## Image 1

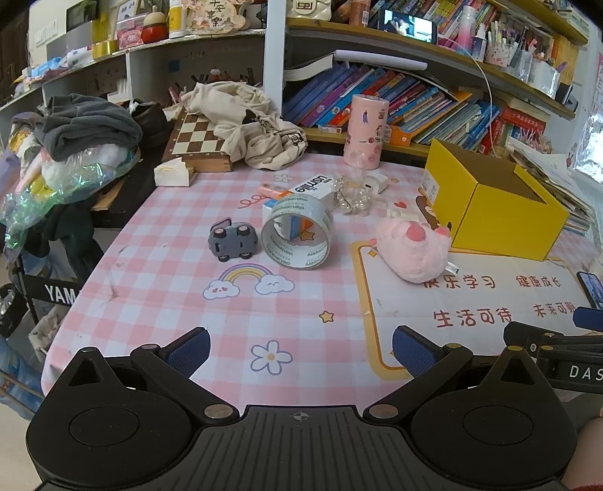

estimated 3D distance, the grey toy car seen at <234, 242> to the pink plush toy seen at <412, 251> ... 8.4 inches
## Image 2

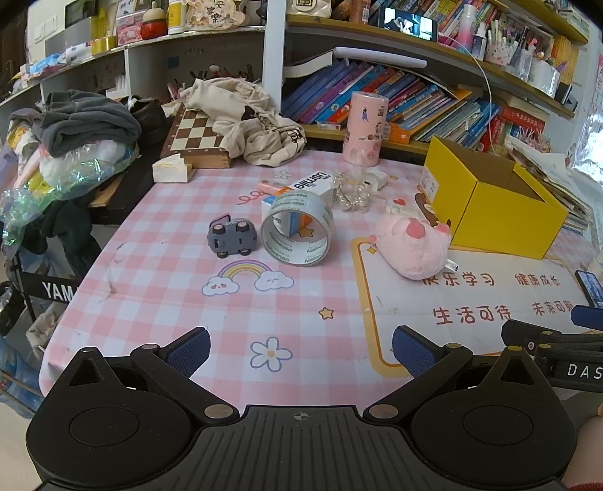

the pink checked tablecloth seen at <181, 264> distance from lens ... 13.2 inches
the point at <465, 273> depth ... 14.4 inches
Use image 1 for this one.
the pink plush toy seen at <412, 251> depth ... 11.8 inches
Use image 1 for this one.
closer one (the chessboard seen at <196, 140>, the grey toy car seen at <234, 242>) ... The grey toy car
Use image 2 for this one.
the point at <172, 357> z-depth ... 3.9 inches
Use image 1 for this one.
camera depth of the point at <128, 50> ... 19.0 inches
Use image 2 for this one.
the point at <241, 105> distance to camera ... 19.6 inches
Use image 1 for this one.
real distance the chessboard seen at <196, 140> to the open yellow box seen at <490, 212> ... 22.1 inches
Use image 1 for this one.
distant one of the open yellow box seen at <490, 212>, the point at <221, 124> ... The point at <221, 124>
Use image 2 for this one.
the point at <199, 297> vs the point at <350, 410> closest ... The point at <350, 410>
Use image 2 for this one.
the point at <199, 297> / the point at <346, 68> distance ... 25.1 inches
